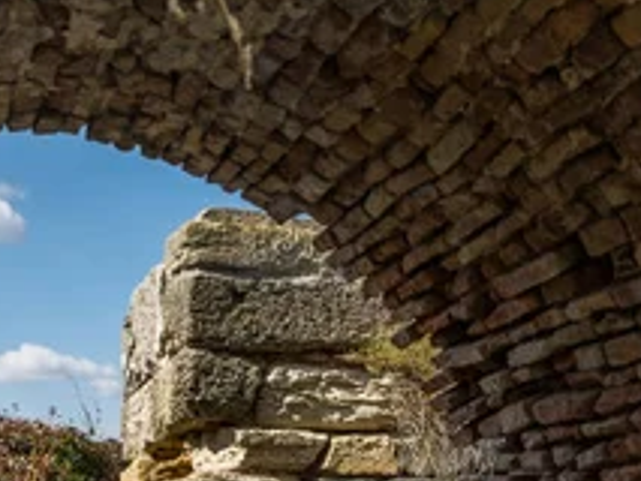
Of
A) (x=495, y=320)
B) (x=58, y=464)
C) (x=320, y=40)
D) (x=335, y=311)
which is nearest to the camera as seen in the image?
(x=320, y=40)

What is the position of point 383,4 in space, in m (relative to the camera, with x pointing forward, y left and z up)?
(3.18, -0.16, 0.57)

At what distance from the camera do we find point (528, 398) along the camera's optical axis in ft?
13.4

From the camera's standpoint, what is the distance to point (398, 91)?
3.50 metres

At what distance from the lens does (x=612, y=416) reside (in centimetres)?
362

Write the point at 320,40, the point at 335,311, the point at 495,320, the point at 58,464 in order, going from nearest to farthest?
the point at 320,40, the point at 495,320, the point at 335,311, the point at 58,464

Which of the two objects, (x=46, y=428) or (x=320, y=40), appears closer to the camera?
(x=320, y=40)

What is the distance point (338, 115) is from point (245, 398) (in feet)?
8.05

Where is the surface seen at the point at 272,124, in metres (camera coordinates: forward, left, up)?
(3.93, 0.14, 0.34)

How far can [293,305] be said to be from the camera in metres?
6.10

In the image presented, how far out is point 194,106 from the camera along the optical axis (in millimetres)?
3984

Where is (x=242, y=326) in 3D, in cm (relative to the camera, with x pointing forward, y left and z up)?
(600, 35, -39)

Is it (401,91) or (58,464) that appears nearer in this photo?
(401,91)

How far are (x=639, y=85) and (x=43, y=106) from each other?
198cm

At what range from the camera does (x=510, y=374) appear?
4072 millimetres

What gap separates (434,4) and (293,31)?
1.46 feet

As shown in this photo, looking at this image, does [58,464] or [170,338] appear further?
[58,464]

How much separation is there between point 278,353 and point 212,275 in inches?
18.4

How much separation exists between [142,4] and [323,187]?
999mm

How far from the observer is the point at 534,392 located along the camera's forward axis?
404 centimetres

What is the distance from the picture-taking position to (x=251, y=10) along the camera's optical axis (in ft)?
10.9

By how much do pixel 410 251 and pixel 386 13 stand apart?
3.75 feet

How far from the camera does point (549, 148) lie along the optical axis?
3274 mm
